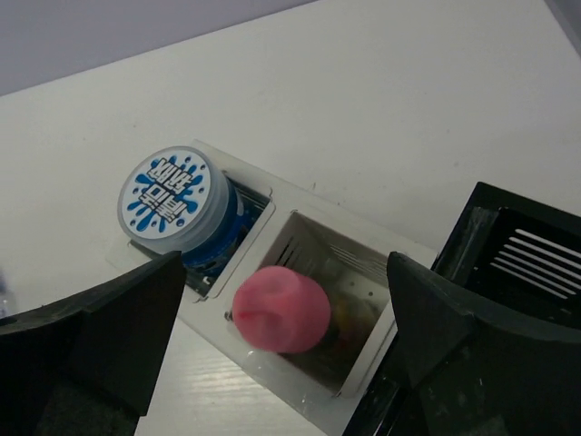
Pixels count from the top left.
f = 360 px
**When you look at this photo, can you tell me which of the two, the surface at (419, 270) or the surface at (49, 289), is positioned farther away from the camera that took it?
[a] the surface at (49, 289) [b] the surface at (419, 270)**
[a] the surface at (49, 289)

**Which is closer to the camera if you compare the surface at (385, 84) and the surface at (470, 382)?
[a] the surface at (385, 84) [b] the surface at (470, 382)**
[b] the surface at (470, 382)

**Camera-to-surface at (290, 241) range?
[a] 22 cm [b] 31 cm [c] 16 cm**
[a] 22 cm

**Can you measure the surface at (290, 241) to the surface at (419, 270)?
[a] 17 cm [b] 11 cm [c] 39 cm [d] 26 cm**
[b] 11 cm

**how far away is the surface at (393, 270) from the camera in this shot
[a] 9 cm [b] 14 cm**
[b] 14 cm

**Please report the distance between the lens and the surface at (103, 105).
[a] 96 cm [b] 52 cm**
[b] 52 cm

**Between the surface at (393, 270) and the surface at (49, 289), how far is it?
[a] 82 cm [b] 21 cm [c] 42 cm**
[c] 42 cm

